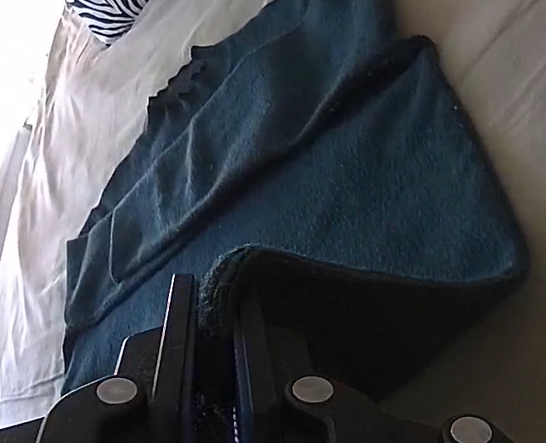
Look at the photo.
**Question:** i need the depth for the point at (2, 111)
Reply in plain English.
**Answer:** Somewhere near 2.604 meters.

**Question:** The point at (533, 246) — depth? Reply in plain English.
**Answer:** Estimated at 0.238 meters.

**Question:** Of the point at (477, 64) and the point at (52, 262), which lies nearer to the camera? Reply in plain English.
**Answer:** It looks like the point at (477, 64) is nearer.

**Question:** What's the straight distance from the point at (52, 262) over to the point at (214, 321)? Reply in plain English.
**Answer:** Approximately 0.767 meters.

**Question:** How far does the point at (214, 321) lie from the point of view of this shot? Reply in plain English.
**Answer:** Around 0.114 meters.

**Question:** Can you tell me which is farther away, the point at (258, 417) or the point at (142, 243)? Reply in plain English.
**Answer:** The point at (142, 243) lies farther out.

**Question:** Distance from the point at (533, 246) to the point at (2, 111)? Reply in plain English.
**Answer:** The distance is about 2.957 meters.

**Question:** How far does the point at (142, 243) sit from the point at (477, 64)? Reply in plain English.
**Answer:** That's roughly 0.389 meters.

